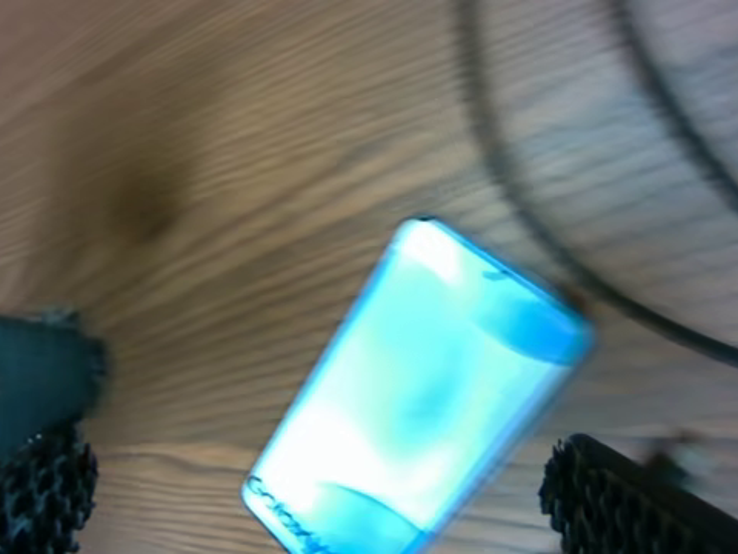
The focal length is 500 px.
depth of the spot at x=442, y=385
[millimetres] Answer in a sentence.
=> The spot at x=442, y=385 lies at roughly 188 mm from the camera.
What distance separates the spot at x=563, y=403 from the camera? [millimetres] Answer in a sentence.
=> The photo places the spot at x=563, y=403 at a depth of 179 mm.
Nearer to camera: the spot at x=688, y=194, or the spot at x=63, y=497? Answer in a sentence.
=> Comparing how far the spot at x=688, y=194 and the spot at x=63, y=497 are from the camera, the nearer is the spot at x=63, y=497.
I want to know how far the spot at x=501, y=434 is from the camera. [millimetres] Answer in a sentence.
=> The depth of the spot at x=501, y=434 is 183 mm.
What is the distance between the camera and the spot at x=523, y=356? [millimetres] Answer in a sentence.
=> The distance from the camera to the spot at x=523, y=356 is 177 mm.
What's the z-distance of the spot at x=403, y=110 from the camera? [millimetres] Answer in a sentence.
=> The distance from the camera to the spot at x=403, y=110 is 196 mm.
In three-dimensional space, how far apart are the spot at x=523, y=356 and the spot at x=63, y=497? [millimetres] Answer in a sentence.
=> The 3D distance between the spot at x=523, y=356 and the spot at x=63, y=497 comes to 144 mm.
